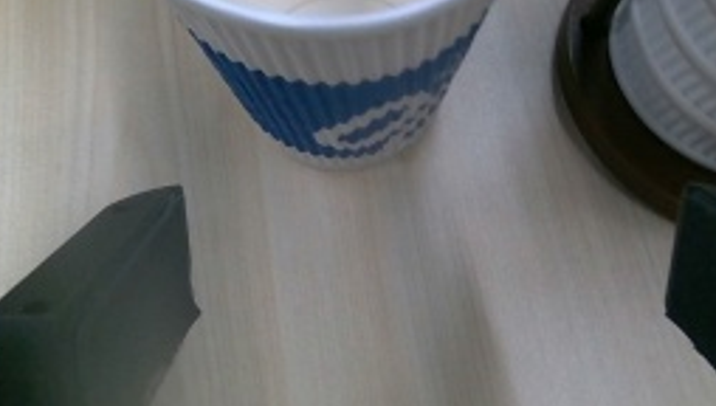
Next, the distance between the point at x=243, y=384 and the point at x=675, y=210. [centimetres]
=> 12.4 centimetres
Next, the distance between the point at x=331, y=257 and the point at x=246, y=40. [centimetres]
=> 8.0 centimetres
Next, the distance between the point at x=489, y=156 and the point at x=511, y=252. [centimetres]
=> 2.9 centimetres
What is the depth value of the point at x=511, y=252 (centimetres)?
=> 16.9 centimetres
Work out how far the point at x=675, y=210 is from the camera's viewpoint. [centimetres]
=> 16.3 centimetres
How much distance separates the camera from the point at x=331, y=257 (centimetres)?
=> 17.0 centimetres
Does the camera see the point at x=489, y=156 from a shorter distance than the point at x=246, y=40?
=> no
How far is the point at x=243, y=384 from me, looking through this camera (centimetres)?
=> 16.1 centimetres
